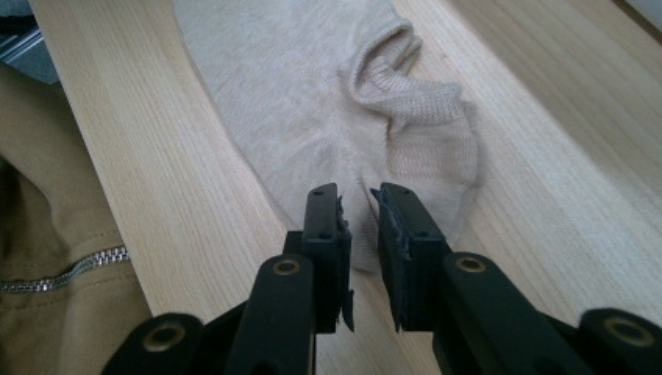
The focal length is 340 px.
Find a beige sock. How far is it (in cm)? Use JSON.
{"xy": [305, 63], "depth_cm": 15.0}
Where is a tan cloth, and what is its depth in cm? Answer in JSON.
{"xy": [67, 324], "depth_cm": 15.4}
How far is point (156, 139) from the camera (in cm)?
15.8
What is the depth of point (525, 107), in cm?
12.8
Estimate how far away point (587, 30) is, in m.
0.128
